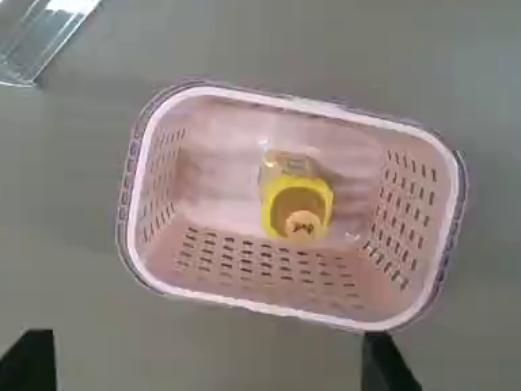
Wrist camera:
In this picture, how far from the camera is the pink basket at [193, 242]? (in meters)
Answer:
The depth is 0.558 m.
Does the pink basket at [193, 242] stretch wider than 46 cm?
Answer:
nope
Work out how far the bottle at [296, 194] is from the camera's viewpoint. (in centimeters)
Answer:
Maybe 45.3 cm.
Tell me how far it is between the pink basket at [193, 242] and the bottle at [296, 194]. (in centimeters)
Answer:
It comes to 15.4 cm.
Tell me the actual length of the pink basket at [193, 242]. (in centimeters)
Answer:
Approximately 29.5 cm.
